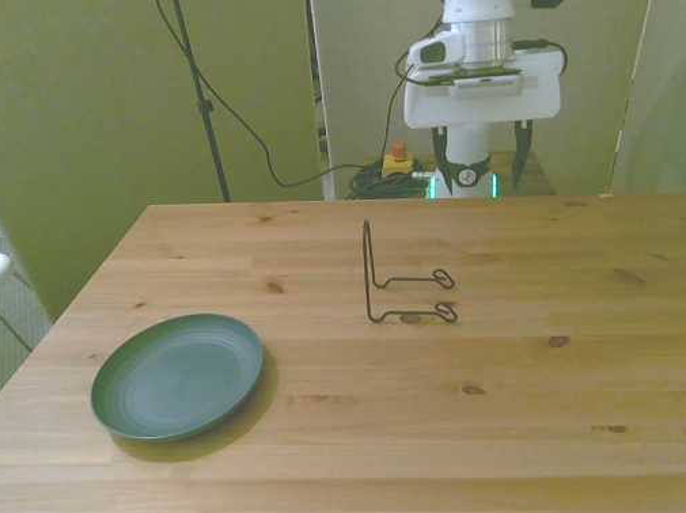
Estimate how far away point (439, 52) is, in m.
0.644
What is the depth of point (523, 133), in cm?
70.3
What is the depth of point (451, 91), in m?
0.681
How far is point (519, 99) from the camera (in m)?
0.678
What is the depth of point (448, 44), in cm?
63.8
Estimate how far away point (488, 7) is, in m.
0.613
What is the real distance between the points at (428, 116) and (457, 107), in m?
0.038
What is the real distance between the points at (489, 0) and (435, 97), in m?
0.129
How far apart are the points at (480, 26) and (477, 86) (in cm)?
7.8
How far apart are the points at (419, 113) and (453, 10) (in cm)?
12.9
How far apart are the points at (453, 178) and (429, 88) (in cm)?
12.7
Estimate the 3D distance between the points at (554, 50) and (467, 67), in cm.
11.0
